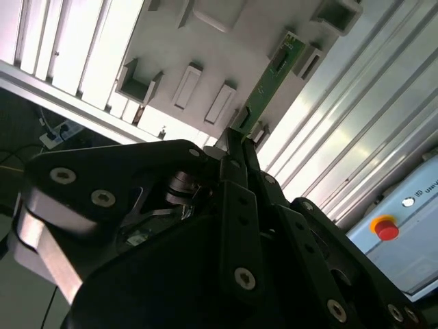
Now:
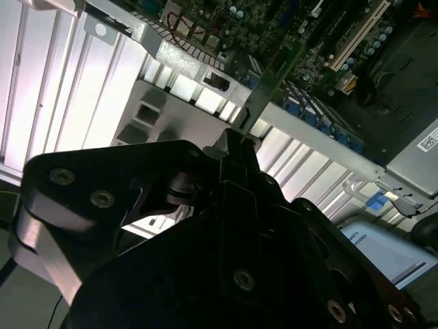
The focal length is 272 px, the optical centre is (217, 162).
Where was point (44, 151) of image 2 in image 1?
[42, 29]
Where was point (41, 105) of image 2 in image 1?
out of view
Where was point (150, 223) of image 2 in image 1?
hidden
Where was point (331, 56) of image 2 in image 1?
out of view
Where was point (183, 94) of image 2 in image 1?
out of view
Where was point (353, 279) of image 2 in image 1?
on the gripper
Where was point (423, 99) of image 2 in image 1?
out of view
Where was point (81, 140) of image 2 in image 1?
[97, 9]
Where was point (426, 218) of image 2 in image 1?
out of view
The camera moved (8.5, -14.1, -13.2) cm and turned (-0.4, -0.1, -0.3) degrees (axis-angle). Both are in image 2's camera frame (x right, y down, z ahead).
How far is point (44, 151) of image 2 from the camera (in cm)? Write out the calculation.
Match in image 1: (42, 29)
Lens distortion: small
Corrected for the turn = (42, 29) rotated by (0.4, 0.1, 0.3) degrees = (43, 26)
Shift in y = 26 − 151 = -125 px
Pixels from centre = 26 − 162 = -136 px
Depth = (focal length × move down − pixels from centre × move ahead) / shift = (272 × (-14.1) − (-136) × (-13.2)) / (-125) = (-3835.2 − 1795.2) / (-125) = -5630.4 / (-125) = 45.0 cm
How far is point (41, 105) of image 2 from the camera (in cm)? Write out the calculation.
Match in image 1: out of view, so can't triangulate
Depth by eye ≈ 40.6 cm
